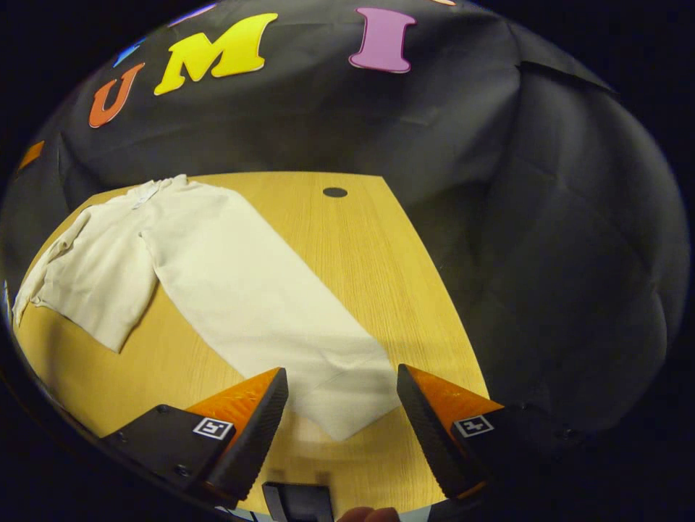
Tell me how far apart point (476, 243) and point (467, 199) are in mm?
153

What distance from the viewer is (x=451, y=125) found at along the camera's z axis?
1.622 ft

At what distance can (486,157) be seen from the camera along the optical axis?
1.705 ft

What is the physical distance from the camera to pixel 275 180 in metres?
0.536

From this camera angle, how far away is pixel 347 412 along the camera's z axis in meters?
0.154

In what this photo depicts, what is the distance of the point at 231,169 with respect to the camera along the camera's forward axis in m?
0.562

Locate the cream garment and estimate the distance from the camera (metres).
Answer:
(219, 283), 0.255 metres

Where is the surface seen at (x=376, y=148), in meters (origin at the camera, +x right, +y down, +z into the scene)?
(0.082, -0.352, 0.568)

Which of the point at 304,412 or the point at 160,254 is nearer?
the point at 304,412

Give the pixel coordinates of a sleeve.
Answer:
[35,275]

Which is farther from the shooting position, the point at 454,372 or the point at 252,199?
the point at 252,199

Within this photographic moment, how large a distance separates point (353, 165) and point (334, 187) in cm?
14.2

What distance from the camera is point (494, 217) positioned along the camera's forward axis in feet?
1.802

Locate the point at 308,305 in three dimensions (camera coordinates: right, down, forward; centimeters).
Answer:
(-4.3, 5.5, 24.5)

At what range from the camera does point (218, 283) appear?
253 mm

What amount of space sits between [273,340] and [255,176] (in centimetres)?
51.9

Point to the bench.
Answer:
(357, 254)

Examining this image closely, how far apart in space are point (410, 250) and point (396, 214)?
0.413 ft

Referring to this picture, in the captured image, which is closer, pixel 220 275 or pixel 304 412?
pixel 304 412

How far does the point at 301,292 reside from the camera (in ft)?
0.851
